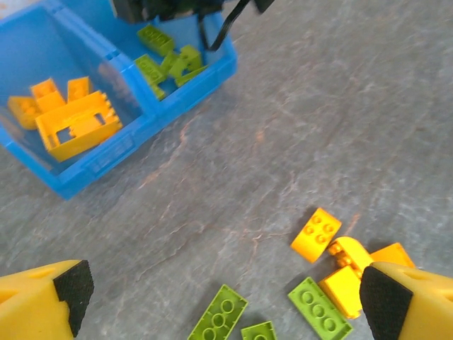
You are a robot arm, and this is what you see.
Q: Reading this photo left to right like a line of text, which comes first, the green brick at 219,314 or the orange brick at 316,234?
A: the green brick
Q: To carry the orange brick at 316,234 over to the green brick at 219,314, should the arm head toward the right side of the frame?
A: no
